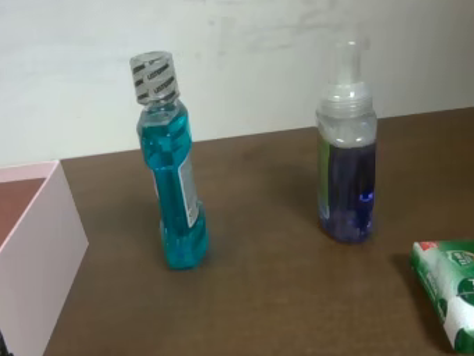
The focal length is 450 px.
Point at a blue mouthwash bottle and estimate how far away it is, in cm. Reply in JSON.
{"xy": [164, 128], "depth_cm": 32.7}
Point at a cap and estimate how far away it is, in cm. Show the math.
Pixel: (152, 64)
Endpoints: (150, 52), (158, 100)
Size in the image = √((158 − 150)² + (100 − 52)²) = 49 px
Physical size ≈ 3.5 cm
Distance from the camera = focal length × physical size ÷ size in the image = 450 × 3.5 ÷ 49 = 32.1 cm
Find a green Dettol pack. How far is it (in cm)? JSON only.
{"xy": [470, 281], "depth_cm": 29.2}
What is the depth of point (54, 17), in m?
0.54
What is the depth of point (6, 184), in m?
0.40
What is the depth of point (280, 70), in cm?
58.2
